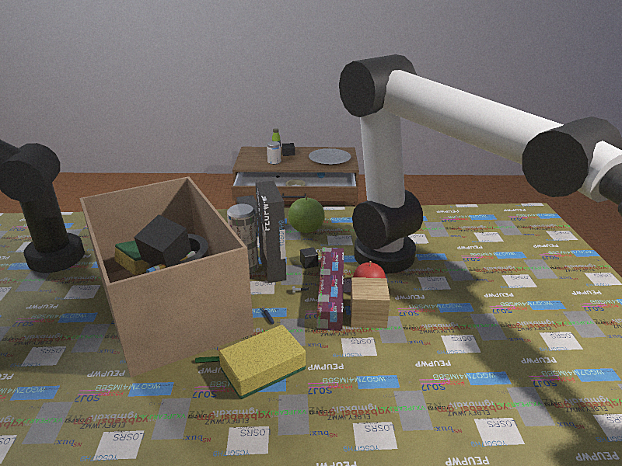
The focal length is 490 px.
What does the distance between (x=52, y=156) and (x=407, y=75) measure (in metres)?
0.675

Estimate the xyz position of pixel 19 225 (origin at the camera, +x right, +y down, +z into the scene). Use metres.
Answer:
(-0.679, -0.017, 1.130)

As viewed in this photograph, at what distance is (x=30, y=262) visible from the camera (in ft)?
3.134

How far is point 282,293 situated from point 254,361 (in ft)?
0.714

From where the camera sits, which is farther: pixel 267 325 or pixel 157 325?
pixel 267 325

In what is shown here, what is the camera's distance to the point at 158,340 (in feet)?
2.374

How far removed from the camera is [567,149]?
0.656m

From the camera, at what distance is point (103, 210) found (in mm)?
897

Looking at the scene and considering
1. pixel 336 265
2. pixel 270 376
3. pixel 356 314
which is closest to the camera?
pixel 270 376

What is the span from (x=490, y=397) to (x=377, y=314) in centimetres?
21.0

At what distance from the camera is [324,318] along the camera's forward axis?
806 mm

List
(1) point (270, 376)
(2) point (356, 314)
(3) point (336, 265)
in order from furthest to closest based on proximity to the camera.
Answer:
1. (3) point (336, 265)
2. (2) point (356, 314)
3. (1) point (270, 376)

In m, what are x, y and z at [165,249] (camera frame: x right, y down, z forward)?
(-0.215, 0.025, 0.722)

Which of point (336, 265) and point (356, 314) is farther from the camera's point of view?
point (336, 265)

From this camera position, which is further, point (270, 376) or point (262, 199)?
point (262, 199)

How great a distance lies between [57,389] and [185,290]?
0.237 m

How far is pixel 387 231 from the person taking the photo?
90.6 cm

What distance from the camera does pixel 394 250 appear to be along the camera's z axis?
0.965 meters

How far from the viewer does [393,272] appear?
3.147ft

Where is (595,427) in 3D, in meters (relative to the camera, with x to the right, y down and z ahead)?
(0.382, 0.262, 0.653)

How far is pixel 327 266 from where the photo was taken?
2.996 ft

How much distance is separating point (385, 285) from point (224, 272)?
0.908 ft

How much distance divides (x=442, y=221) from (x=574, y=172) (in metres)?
0.493
